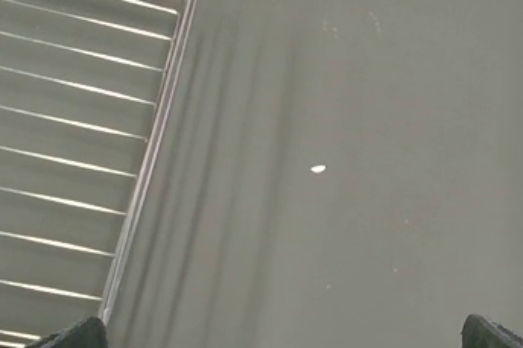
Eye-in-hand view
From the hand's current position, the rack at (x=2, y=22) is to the left.
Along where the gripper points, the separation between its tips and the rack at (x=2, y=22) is 13.3 in.
